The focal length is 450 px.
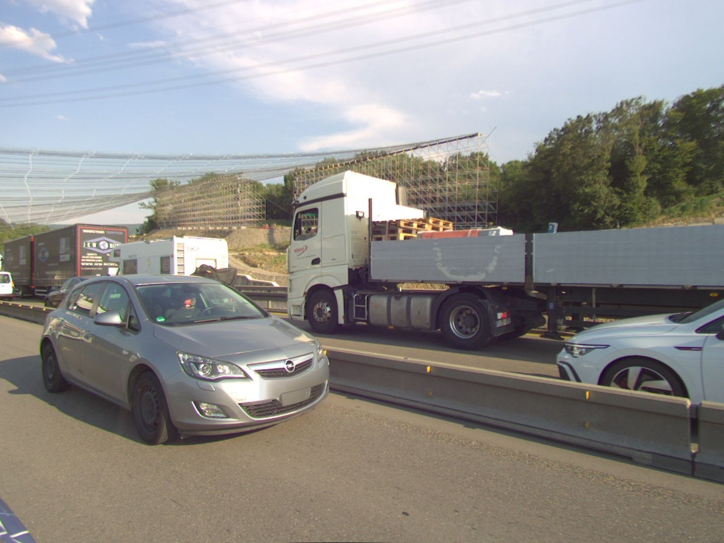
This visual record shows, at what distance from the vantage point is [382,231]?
1021cm

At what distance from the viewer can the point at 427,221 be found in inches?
428

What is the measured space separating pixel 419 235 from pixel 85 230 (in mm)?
19657

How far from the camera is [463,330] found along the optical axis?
8.69m

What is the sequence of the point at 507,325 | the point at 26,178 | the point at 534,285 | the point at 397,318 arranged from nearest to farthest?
1. the point at 534,285
2. the point at 507,325
3. the point at 397,318
4. the point at 26,178

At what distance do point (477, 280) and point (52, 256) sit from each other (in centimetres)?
2506

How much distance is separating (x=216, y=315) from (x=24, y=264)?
30.3 meters

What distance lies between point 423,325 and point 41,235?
26189mm

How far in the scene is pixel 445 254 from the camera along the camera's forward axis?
8.63 m

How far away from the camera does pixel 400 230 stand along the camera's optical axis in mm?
9382

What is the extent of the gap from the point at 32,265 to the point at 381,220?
1077 inches

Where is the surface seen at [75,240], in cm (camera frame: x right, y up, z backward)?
(-1428, 148, -2193)

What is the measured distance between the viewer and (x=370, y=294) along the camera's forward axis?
32.7 feet

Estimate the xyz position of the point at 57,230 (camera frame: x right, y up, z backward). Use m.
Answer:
(-16.60, 2.17, -23.90)

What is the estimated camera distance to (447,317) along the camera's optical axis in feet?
28.1

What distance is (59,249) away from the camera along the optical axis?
77.5 feet

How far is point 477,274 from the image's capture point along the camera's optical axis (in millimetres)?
8248

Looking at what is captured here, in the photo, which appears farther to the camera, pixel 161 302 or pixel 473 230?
pixel 473 230

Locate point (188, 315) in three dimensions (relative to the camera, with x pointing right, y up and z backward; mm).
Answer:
(-2019, -501, -5163)

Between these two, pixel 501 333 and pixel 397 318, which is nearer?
pixel 501 333

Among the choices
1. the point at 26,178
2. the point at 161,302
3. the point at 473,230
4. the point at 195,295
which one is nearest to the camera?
the point at 195,295

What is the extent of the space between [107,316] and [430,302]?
5.86 m
